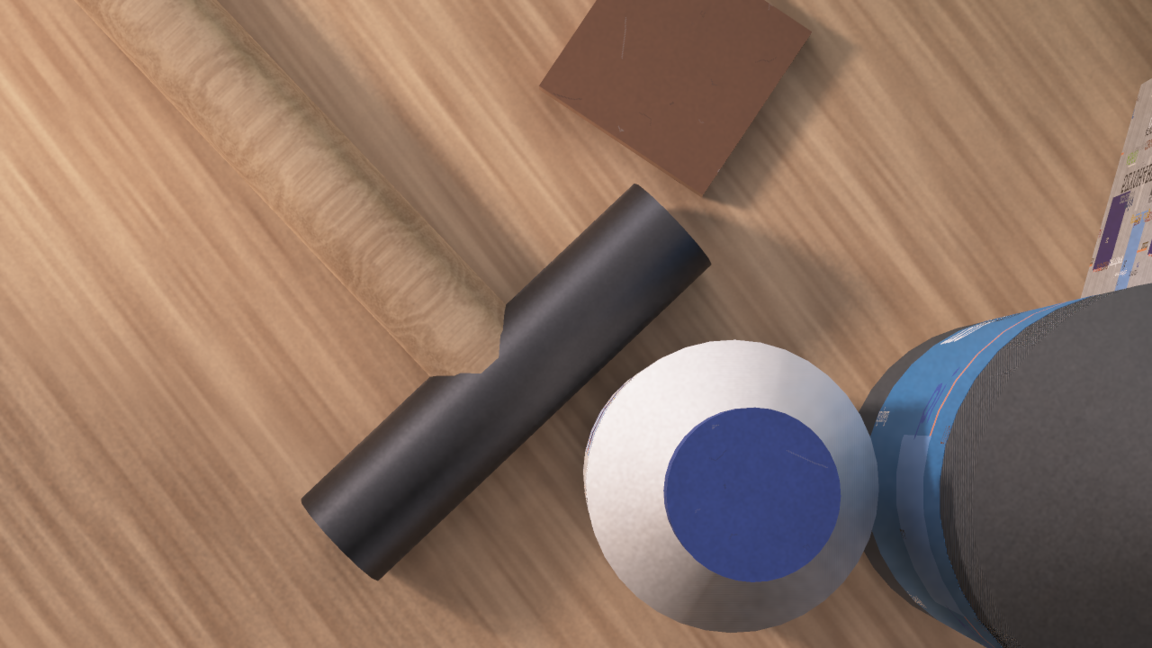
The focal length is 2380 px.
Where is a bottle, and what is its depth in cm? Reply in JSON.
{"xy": [731, 485], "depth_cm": 40.9}
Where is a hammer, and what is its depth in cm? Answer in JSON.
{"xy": [409, 280], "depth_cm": 55.8}
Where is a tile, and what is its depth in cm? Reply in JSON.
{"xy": [675, 76], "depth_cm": 57.9}
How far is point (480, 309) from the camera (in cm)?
56.0
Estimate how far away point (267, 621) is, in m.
0.580
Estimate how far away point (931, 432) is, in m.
0.454
